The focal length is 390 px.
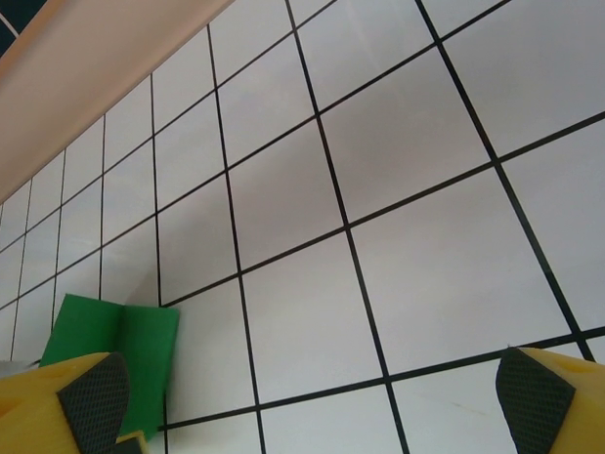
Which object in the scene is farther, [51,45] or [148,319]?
[51,45]

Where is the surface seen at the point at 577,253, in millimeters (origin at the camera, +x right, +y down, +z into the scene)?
(136, 13, 189)

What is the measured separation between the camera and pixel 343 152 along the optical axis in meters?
0.28

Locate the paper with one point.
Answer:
[118, 347]

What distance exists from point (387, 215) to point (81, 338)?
0.30 metres

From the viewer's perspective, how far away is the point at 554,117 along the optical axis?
0.689 ft

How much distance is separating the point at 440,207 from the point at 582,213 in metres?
0.07

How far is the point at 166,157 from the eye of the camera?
1.346 ft

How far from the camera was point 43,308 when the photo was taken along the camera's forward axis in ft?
1.58

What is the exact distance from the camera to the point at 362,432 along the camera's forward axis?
0.22 meters

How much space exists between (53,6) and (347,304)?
45.5 cm

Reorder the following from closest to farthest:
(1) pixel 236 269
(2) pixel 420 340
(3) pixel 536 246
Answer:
1. (3) pixel 536 246
2. (2) pixel 420 340
3. (1) pixel 236 269

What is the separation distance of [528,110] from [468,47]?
0.06 m

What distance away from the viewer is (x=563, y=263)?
0.626ft

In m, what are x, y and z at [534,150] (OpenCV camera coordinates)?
(0.128, -0.042, 0.211)

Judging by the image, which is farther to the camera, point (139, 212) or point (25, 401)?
point (139, 212)

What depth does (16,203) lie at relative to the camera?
62.3cm

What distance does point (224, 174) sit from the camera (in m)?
0.35
